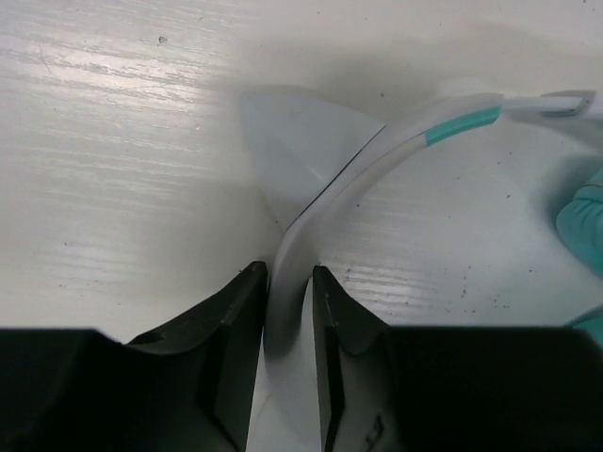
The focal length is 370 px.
**Question:** How far is the headband at 377,160 from me, looking through this camera (inches)? A rough figure will do. Don't use digits.
**Answer:** Six inches.

**Question:** What distance is the cat-ear point at 293,141 from the camera at (inches)? A rough figure will do. Don't use digits.
**Answer:** Five inches.

**Question:** Report the point-to-point distance between the spot at pixel 118,118 and the headband at 377,160. (Unit: inches) A rough figure will do. Don't use digits.
**Answer:** Four inches.

